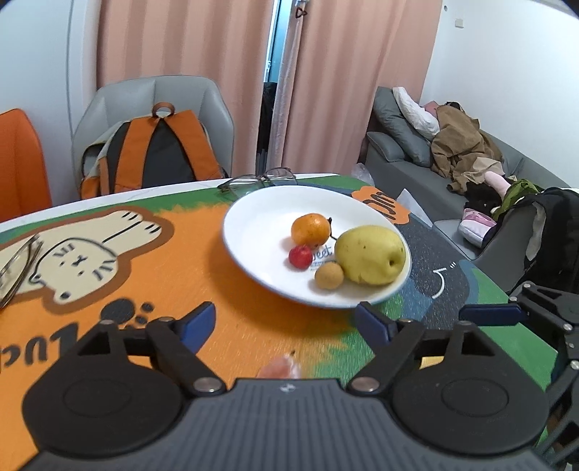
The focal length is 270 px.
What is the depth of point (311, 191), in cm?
35.6
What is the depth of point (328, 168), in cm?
192.5
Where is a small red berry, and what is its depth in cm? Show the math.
Position in the image: (300, 255)
Edge pixels: (293, 248), (310, 265)
Size in the image = √((310 − 293)² + (265 − 248)²) = 24 px
Real size ≈ 2.4 cm
Distance from the camera = focal length × real size ÷ size in the image = 270 × 2.4 ÷ 24 = 27.0 cm
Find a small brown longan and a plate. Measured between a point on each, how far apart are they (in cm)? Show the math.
Small brown longan: pixel (328, 277), depth ≈ 24.7 cm
Plate: pixel (258, 223), depth ≈ 30.6 cm
Difference across the image ≈ 9.0 cm
Depth difference = 30.6 − 24.7 = 5.9 cm
Straight-line distance = √(difference across the image² + depth difference²) = √(9.0² + 5.9²) = 10.8 cm
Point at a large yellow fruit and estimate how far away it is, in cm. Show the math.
Position in the image: (371, 254)
Edge pixels: (370, 225), (370, 284)
Size in the image = 284 − 225 = 59 px
Real size ≈ 5.5 cm
Distance from the camera = focal length × real size ÷ size in the image = 270 × 5.5 ÷ 59 = 25.2 cm
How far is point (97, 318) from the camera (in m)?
0.191
